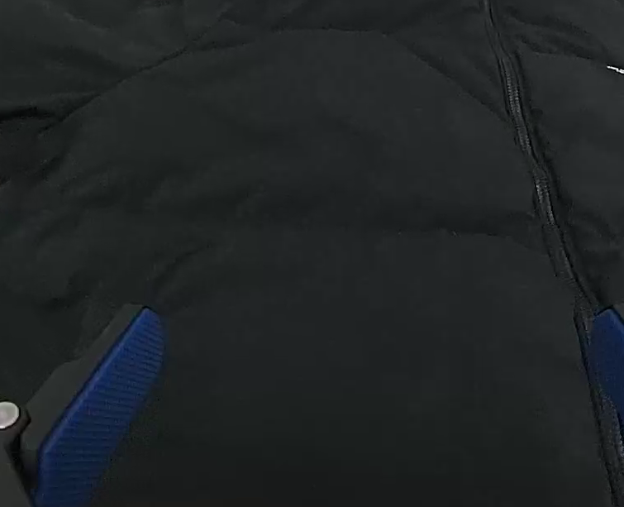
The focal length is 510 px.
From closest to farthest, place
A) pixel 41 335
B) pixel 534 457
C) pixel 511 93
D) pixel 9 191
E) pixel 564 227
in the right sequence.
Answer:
pixel 534 457 < pixel 41 335 < pixel 564 227 < pixel 9 191 < pixel 511 93

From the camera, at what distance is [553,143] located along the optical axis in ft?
0.794

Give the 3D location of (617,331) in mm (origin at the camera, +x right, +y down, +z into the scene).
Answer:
(65, 19, 95)

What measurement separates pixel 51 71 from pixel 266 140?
0.449ft

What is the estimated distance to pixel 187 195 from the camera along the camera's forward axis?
0.737ft

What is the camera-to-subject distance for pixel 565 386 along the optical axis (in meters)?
0.158

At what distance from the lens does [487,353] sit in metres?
0.169

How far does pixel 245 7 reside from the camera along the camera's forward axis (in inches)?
12.06

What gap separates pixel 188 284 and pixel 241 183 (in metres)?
0.055

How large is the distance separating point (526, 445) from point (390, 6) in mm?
284

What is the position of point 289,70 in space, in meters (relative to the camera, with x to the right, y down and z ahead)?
(-0.014, -0.101, 0.271)

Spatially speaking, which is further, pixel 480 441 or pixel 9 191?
pixel 9 191

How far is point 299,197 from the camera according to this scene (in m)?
0.219

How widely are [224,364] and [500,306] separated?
102mm

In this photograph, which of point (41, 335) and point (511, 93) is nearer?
point (41, 335)

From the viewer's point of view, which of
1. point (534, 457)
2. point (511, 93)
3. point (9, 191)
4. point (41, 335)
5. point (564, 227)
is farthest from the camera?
point (511, 93)

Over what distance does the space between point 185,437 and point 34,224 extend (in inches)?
5.18

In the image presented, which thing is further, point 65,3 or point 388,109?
point 65,3

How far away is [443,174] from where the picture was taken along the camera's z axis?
22.6 cm

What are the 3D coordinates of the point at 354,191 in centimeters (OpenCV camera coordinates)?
(1.8, -2.7, 22.0)

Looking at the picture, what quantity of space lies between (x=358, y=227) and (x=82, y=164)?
0.467 ft

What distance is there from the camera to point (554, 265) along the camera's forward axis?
0.636 ft

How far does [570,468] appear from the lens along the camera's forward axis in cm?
13.8
